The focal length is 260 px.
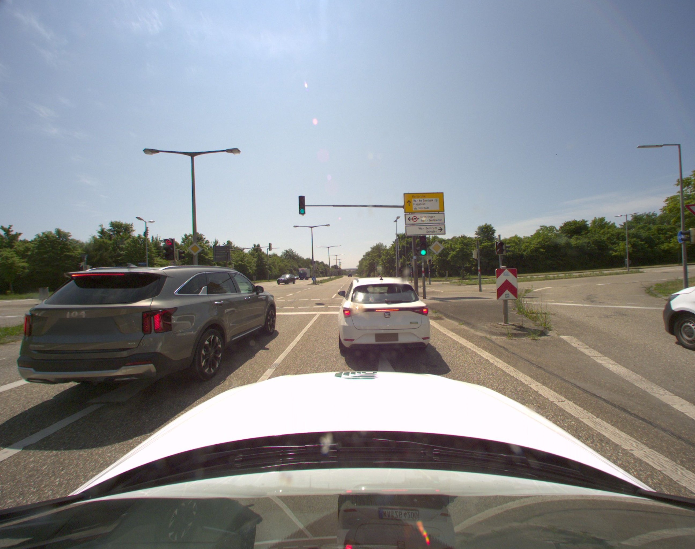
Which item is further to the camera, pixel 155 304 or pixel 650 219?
pixel 650 219

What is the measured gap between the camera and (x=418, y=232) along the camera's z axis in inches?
648

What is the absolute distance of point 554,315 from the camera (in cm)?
824

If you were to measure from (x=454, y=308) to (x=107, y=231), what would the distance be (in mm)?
67223

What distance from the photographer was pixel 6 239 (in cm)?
4387

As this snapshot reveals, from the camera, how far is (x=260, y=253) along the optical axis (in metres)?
74.7

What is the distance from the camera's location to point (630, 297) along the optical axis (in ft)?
41.6

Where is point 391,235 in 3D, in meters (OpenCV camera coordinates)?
(2.50, -2.38, 16.71)

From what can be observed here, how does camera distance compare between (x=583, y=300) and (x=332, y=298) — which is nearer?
(x=583, y=300)

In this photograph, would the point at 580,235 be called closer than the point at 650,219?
Yes

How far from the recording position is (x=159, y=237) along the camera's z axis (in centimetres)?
5522

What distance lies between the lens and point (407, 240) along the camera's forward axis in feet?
199

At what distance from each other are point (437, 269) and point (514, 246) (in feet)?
53.1

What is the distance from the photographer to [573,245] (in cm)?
5448

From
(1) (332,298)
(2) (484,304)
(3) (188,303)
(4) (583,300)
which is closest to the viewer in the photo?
(3) (188,303)

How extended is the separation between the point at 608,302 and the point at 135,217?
1413 inches

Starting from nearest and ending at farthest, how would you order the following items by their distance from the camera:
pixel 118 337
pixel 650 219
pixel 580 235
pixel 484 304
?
1. pixel 118 337
2. pixel 484 304
3. pixel 580 235
4. pixel 650 219

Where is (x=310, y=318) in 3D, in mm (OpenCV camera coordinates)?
(-1449, 1560, 9033)

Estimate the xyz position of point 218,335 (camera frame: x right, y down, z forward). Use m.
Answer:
(-2.10, 0.97, 4.10)

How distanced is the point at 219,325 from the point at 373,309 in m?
2.51

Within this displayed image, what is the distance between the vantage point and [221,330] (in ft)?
13.5

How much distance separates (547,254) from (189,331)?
2694 inches

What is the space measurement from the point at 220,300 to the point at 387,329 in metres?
2.81
